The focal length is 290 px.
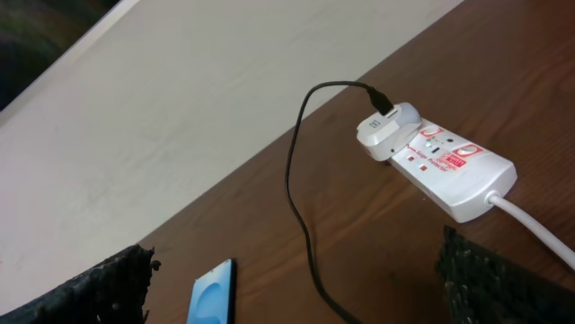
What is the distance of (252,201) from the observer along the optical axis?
47.0cm

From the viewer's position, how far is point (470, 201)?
231 millimetres

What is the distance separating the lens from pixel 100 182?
602 mm

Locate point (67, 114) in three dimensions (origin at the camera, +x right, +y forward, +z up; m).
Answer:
(-0.404, 0.537, 0.086)

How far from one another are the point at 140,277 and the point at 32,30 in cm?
229.8

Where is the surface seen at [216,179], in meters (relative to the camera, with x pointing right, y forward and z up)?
(-0.150, 0.638, -0.041)

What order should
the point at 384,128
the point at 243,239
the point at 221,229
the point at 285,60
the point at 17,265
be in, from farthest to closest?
the point at 17,265 → the point at 285,60 → the point at 221,229 → the point at 243,239 → the point at 384,128

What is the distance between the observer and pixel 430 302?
0.692ft

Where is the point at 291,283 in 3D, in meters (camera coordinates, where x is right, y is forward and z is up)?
(0.007, 0.301, -0.127)

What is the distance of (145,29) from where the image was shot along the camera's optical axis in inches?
19.67

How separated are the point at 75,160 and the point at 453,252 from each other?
26.61 inches

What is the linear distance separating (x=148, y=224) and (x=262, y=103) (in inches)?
15.03

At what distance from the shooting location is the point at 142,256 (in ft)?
0.298

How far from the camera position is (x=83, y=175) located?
0.590 m

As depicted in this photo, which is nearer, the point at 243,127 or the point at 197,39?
the point at 197,39

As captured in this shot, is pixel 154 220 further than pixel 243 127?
Yes

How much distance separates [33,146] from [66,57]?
0.623 feet

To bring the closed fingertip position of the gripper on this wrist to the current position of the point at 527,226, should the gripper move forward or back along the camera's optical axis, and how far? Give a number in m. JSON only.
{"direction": "forward", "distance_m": 0.108}

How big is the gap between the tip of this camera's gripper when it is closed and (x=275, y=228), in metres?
0.295

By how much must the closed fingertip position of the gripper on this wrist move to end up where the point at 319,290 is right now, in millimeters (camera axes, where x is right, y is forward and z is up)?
(33, 178, -87)

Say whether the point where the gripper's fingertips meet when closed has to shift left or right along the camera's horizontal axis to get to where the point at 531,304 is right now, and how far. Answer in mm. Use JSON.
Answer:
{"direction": "right", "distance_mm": 52}

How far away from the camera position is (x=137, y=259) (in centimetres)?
8.8

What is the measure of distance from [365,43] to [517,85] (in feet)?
1.018

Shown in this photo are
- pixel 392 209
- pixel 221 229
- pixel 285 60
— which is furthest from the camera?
pixel 285 60

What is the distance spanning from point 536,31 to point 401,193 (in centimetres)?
27.6

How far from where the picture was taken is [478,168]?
243 millimetres
